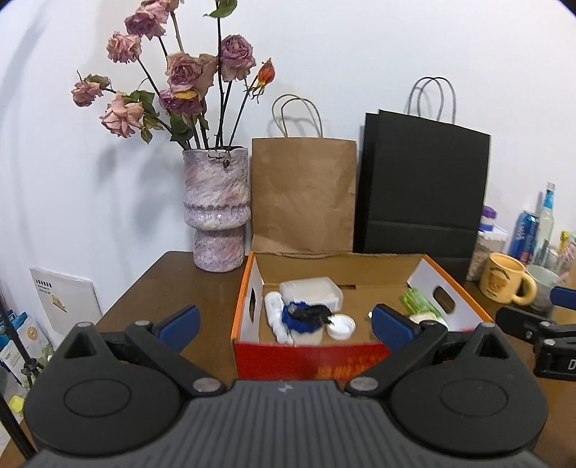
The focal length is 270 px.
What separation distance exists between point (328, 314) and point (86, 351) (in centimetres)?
29.3

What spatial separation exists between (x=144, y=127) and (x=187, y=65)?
139 mm

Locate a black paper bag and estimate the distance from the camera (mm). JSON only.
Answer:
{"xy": [424, 187], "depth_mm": 440}

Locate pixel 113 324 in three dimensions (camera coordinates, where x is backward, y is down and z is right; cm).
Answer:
(-34.3, 13.1, -27.2)

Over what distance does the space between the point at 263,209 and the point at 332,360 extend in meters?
0.35

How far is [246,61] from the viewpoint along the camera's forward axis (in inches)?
12.51

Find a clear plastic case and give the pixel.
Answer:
(311, 292)

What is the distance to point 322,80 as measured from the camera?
48.2cm

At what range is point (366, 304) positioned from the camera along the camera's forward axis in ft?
1.44

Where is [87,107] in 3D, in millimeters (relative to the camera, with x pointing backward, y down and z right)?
(-511, -361, -540)

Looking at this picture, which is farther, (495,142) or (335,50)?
(495,142)

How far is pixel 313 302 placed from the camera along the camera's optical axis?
372 millimetres

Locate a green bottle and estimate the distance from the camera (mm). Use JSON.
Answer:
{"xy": [417, 304], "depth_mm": 392}

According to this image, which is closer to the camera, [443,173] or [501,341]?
[501,341]

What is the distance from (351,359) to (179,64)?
0.43 metres

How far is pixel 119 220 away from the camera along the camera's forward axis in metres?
0.62

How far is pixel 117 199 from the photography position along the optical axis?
603 millimetres

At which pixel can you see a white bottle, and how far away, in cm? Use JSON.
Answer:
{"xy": [275, 315], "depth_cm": 36.3}

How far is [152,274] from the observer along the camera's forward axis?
0.50 m

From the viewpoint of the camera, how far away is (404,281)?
489mm

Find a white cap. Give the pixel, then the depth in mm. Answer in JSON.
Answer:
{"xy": [340, 325], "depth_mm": 357}

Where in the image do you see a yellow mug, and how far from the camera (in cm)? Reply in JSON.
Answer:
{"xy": [507, 279], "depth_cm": 40.2}
